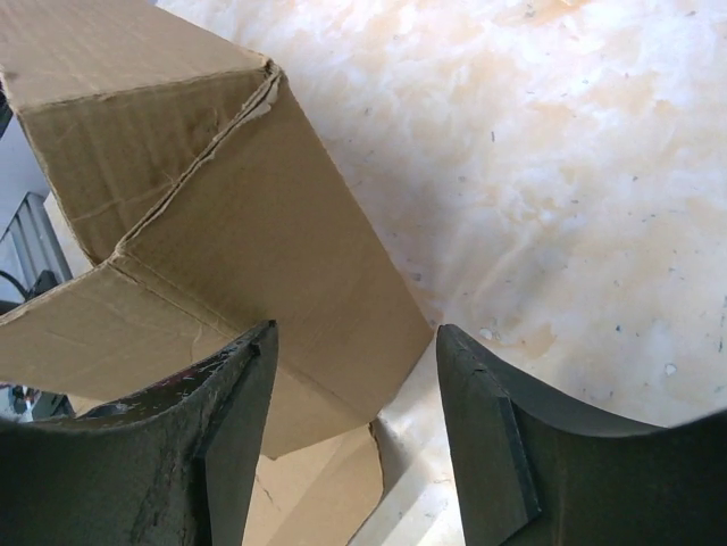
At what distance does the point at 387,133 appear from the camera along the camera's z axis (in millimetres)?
316

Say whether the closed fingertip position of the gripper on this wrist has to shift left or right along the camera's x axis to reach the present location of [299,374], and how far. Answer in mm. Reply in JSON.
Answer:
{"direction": "left", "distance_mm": 23}

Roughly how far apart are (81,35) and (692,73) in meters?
0.265

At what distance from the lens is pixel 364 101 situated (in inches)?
13.26

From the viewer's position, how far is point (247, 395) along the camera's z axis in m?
0.112

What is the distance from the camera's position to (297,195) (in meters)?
0.142

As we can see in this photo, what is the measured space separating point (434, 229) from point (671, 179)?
0.123m

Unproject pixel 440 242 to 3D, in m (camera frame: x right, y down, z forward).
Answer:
(0.047, -0.020, 0.271)

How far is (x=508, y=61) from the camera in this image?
275 mm

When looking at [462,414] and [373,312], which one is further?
[373,312]

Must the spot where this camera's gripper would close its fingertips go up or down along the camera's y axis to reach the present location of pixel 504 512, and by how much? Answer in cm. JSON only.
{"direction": "down", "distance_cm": 2.4}

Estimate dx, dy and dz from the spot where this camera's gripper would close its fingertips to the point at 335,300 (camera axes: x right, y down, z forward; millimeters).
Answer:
(-7, -10, 30)

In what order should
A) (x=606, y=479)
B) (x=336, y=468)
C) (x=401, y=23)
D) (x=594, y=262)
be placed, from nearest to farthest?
(x=606, y=479)
(x=594, y=262)
(x=336, y=468)
(x=401, y=23)

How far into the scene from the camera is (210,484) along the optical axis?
0.277 feet

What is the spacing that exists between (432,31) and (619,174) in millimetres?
175

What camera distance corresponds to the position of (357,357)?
213 millimetres

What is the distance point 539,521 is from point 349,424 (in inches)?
7.72

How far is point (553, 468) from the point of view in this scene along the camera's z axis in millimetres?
62

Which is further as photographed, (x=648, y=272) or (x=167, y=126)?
(x=648, y=272)

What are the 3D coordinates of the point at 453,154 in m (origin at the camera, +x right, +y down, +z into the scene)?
(0.057, -0.077, 0.281)

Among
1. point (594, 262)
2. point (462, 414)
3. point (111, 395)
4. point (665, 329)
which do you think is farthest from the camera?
point (594, 262)

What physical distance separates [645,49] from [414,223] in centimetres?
15.4

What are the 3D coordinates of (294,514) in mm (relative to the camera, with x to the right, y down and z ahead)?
(-43, 150, 279)

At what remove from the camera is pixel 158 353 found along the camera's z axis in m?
0.150

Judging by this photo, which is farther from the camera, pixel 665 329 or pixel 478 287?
pixel 478 287

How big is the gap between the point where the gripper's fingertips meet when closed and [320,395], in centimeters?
7.3

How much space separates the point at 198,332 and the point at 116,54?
3.44 inches
